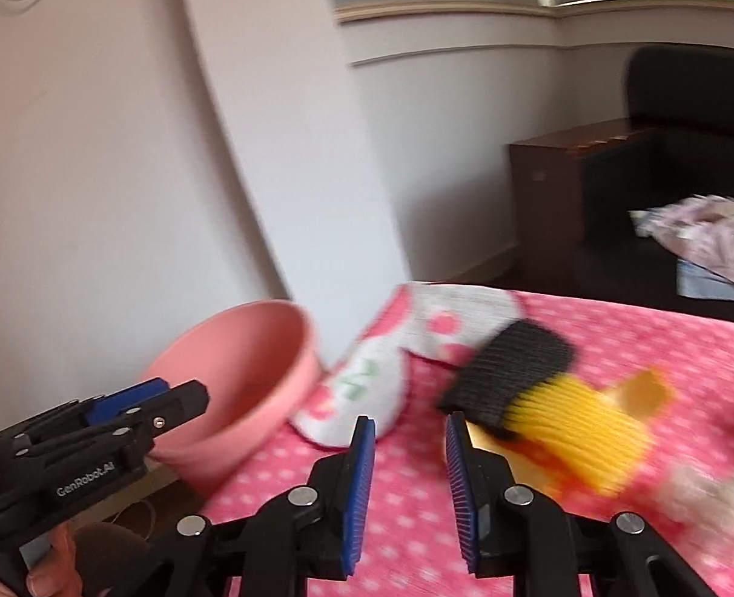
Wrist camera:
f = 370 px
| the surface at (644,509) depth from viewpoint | 13.8 centimeters |
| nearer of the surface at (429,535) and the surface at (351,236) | the surface at (429,535) |
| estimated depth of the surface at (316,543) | 6.7 centimeters |
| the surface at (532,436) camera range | 18.4 centimeters |
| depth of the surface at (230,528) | 7.1 centimeters |
